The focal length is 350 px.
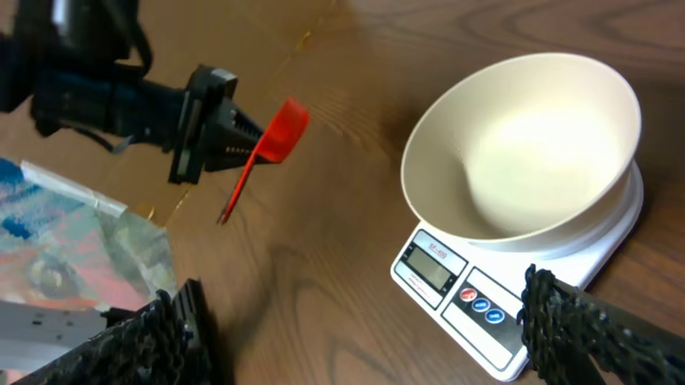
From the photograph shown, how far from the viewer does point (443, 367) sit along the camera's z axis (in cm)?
30.6

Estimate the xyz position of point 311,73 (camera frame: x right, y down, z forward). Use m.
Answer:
(-0.063, -0.273, 0.805)

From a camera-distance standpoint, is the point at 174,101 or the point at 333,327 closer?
the point at 174,101

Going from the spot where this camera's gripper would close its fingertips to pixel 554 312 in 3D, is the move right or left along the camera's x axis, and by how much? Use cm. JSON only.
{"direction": "right", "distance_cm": 4.9}

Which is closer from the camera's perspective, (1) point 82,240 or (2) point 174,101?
(2) point 174,101

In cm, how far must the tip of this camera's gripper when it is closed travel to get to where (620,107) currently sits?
24.4

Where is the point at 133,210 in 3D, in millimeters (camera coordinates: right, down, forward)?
(-552, 52, 926)

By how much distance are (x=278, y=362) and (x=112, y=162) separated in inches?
27.82

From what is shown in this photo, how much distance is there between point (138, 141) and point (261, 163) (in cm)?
10.7

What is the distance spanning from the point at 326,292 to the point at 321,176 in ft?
0.668

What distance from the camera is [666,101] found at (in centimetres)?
29.6

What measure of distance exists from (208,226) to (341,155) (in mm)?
381

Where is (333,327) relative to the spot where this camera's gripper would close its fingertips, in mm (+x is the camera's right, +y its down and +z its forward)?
(-6, 126, 312)

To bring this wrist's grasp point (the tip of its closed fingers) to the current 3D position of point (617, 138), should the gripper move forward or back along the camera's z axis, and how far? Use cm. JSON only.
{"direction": "forward", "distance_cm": 14.2}

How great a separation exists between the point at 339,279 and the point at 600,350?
0.385 m

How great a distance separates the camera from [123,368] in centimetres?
7.6

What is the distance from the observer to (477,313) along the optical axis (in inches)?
11.55

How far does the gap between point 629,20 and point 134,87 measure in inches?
18.94

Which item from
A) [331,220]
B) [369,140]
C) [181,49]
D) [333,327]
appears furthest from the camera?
[181,49]

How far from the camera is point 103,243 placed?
926mm

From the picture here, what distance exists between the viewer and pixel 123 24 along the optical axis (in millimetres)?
260

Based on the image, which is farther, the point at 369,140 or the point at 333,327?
the point at 369,140

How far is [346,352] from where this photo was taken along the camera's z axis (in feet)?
1.243

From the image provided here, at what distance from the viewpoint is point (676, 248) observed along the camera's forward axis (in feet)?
0.806

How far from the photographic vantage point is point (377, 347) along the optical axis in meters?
0.358

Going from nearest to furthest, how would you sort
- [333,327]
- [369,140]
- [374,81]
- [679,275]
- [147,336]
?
[147,336] → [679,275] → [333,327] → [369,140] → [374,81]

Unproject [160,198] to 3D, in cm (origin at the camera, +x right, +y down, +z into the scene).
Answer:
(-48.9, 2.0, 94.5)
